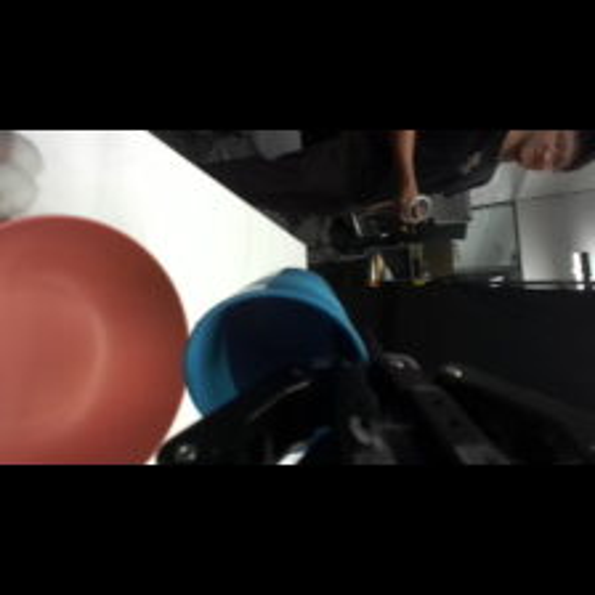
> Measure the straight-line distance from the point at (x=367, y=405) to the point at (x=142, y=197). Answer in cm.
30.9 cm.
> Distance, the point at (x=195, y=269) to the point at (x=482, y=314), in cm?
82.9 cm.
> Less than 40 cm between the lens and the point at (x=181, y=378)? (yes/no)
Yes.
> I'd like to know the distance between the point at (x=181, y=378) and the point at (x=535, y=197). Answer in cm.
389.0 cm.
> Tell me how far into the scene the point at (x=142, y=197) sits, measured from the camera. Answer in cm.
31.2 cm.
